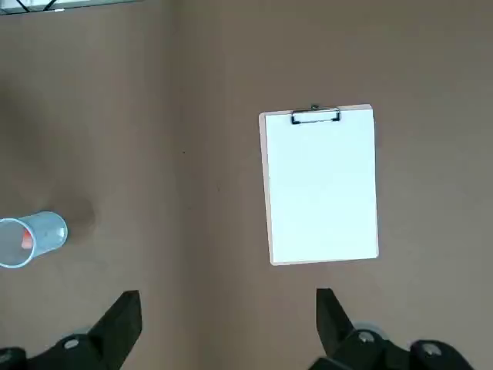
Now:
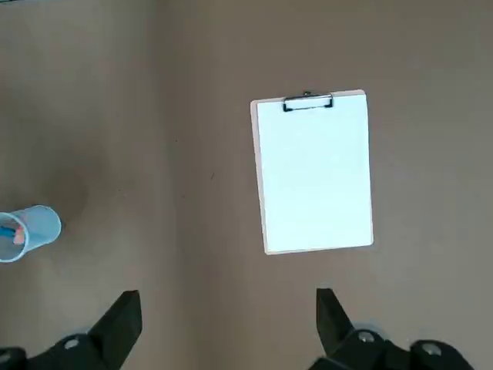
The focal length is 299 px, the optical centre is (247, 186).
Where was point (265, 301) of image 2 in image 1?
[269, 312]
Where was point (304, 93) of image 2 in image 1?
[312, 107]
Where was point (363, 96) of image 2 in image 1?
[370, 111]
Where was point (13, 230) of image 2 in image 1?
[21, 235]
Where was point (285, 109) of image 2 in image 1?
[293, 122]
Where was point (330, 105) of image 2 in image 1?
[338, 118]
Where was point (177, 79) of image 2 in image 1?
[187, 90]
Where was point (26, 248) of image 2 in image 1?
[33, 254]
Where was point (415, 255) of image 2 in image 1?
[419, 269]
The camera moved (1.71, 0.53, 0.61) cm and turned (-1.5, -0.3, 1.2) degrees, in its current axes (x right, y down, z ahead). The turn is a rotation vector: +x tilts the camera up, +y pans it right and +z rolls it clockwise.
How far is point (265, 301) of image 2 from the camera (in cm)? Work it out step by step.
Match in image 1: (269, 312)
Lens distortion: small
Without the rotation = (269, 312) rotated by (1.5, 0.3, -1.2) degrees = (273, 302)
Parallax in x = 273 − 265 = 8 px, too small to triangulate
Depth by eye ≈ 62.4 cm
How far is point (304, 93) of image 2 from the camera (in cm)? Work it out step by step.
Match in image 1: (312, 107)
Lens distortion: small
Without the rotation = (312, 107) rotated by (1.5, 0.3, -1.2) degrees = (312, 97)
Parallax in x = 312 − 304 = 8 px, too small to triangulate
Depth by eye ≈ 57.7 cm
